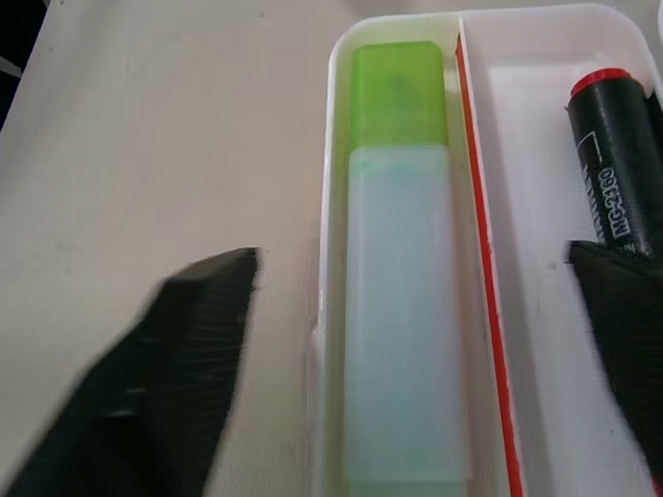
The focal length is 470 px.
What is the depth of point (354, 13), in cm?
17.8
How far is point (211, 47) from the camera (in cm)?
17.6
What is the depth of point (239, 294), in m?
0.089
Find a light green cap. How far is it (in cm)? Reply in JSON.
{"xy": [398, 84], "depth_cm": 13.4}
